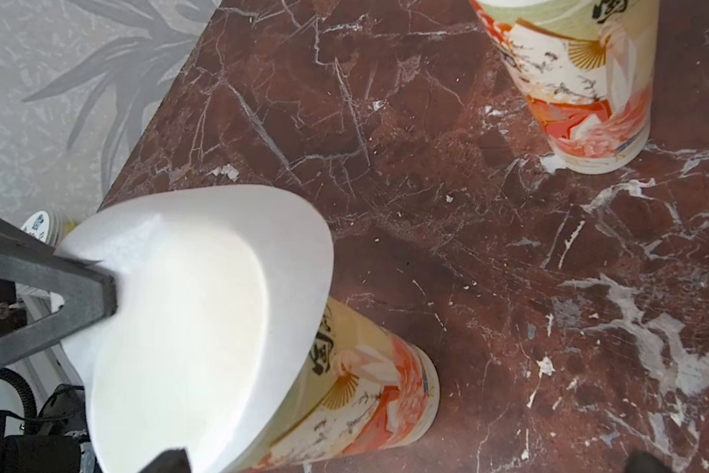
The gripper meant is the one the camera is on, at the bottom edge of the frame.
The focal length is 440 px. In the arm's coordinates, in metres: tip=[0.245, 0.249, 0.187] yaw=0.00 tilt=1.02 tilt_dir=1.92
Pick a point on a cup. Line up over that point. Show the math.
Cup: pixel (374, 386)
Going straight down, the gripper lands at: (569, 461)
Offset right in the image ≈ -0.063 m
Offset up in the image ≈ 0.028 m
Image right, in the arm's axes = (cos(yaw), sin(yaw)) = (cos(0.00), sin(0.00)) = (1.000, 0.000)
Image up, in the arm's axes = (-sin(yaw), cos(yaw)) = (0.000, 1.000)
Move = offset right × image right + offset up × image up = -0.063 × (1.000, 0.000) + 0.028 × (0.000, 1.000) = (-0.063, 0.028) m
Target = tip + move = (0.245, 0.249) + (-0.063, 0.028) = (0.182, 0.277) m
Length of the move = √((-0.063)² + 0.028²) = 0.069 m
Lined up already (within 0.02 m)? 0.069 ≥ 0.02, so no
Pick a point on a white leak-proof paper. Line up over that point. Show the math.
White leak-proof paper: pixel (195, 325)
Going straight down, the gripper lands at: (569, 461)
Offset right in the image ≈ -0.082 m
Offset up in the image ≈ 0.038 m
Image right, in the arm's axes = (cos(yaw), sin(yaw)) = (cos(0.00), sin(0.00)) = (1.000, 0.000)
Image up, in the arm's axes = (-sin(yaw), cos(yaw)) = (0.000, 1.000)
Move = offset right × image right + offset up × image up = -0.082 × (1.000, 0.000) + 0.038 × (0.000, 1.000) = (-0.082, 0.038) m
Target = tip + move = (0.245, 0.249) + (-0.082, 0.038) = (0.163, 0.287) m
Length of the move = √((-0.082)² + 0.038²) = 0.090 m
Lined up already (within 0.02 m)? 0.090 ≥ 0.02, so no
